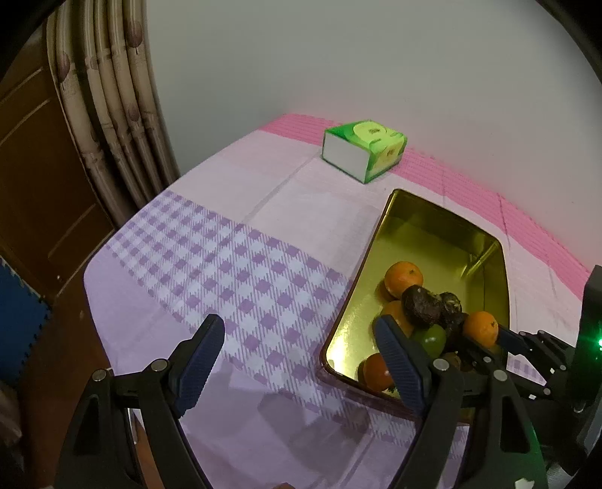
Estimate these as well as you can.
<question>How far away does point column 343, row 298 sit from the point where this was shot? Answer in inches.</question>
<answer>9 inches</answer>
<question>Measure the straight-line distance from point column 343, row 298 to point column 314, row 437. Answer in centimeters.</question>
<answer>14 centimeters</answer>
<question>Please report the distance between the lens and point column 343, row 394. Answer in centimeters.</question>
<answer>17 centimeters</answer>
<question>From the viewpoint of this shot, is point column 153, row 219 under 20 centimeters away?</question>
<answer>nope</answer>
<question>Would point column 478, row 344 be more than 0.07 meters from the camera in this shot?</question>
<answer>yep</answer>
